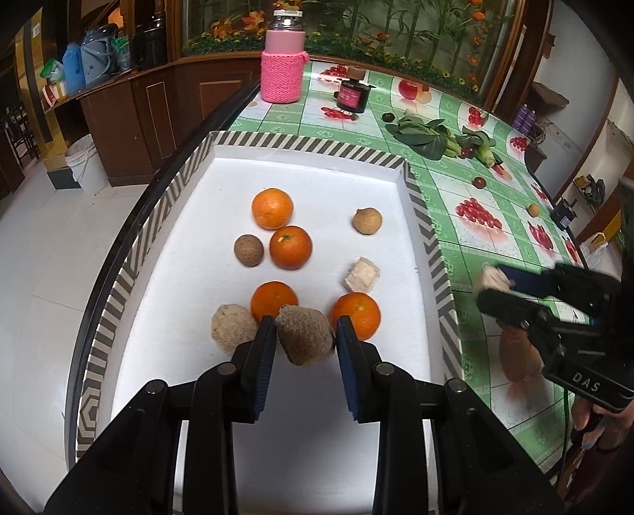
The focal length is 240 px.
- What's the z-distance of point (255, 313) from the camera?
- About 144 millimeters
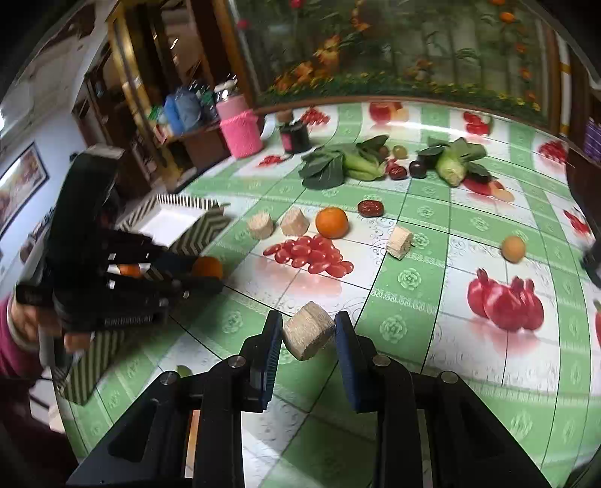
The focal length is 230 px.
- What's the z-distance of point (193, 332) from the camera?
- About 186 millimeters
